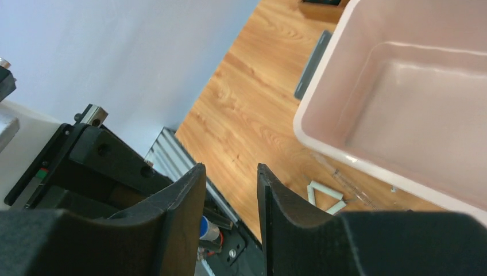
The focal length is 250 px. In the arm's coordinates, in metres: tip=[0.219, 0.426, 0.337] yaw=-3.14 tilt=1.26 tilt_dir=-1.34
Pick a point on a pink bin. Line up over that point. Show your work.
Pink bin: pixel (391, 114)
Where the gripper would land: (349, 201)
Error right in the picture ~ 0.079 m
Error up in the picture ~ 0.128 m
Picture right, in the arm's axes = (cos(yaw), sin(yaw)) = (cos(-3.14), sin(-3.14)) = (-1.000, -0.002)
Picture up, in the arm's axes = (-sin(yaw), cos(yaw)) = (0.002, -1.000)
Move = error right * picture right + error up * picture up = 0.079 * (-1.000, -0.002) + 0.128 * (0.002, -1.000) = (-0.079, -0.128) m
Goal = tip + move = (0.219, 0.426) + (-0.079, -0.128) = (0.140, 0.298) m
Distance to move = sqrt((-0.079)**2 + (-0.128)**2) = 0.150 m
Lined up before moving (within 0.02 m)? 0.150 >= 0.02, so no
